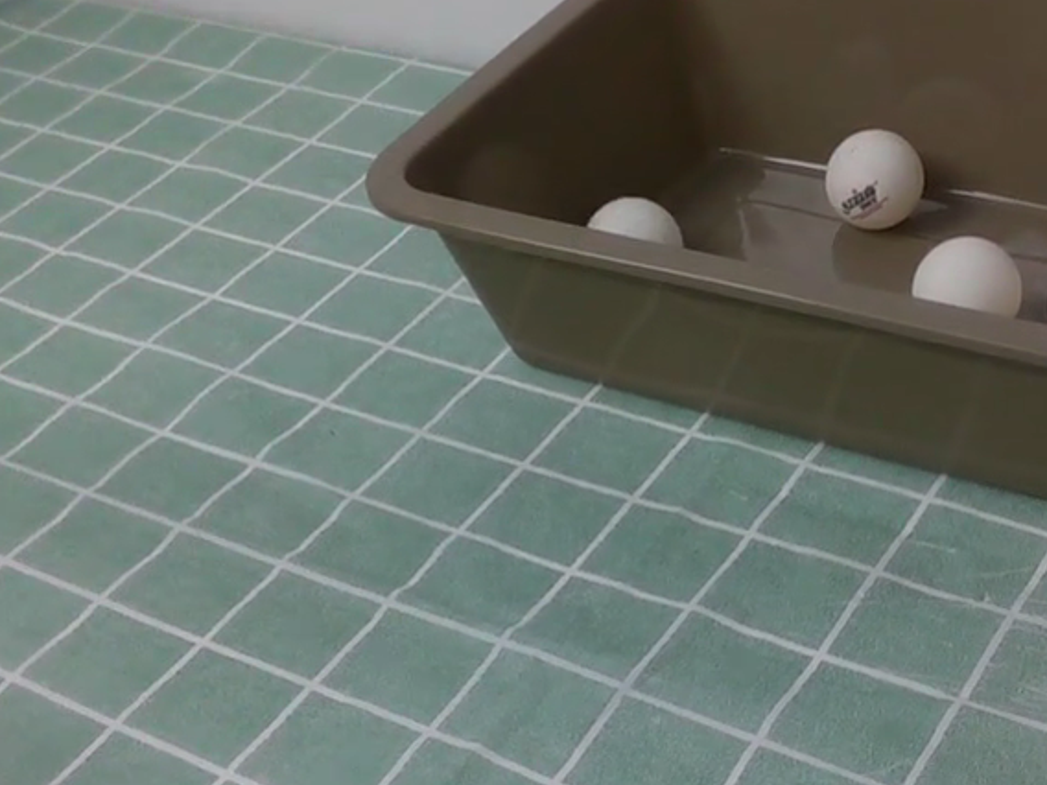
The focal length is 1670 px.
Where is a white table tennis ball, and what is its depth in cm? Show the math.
Position in the image: (874, 179)
Endpoints: (839, 144), (910, 215)
Span in pixels = sqrt((910 - 839)^2 + (215 - 144)^2) = 100 px
Actual span: about 4.1 cm
Distance = focal length * actual span / span in pixels = 1670 * 4.1 / 100 = 68.5 cm
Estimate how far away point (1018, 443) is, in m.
0.55
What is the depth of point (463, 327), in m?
0.69
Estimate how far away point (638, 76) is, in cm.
72.3
